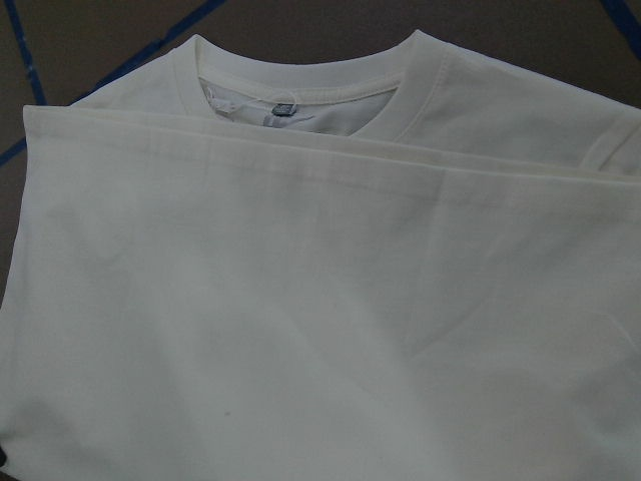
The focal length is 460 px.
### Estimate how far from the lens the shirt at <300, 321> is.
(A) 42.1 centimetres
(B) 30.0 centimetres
B

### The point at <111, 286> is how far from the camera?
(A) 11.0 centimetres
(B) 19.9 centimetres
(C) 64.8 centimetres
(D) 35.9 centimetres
D

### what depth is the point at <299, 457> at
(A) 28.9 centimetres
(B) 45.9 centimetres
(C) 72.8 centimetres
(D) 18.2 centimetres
A

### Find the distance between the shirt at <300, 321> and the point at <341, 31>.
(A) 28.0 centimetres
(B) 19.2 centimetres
B

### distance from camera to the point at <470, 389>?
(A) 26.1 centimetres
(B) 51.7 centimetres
A

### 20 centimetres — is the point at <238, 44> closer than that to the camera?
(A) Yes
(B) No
B

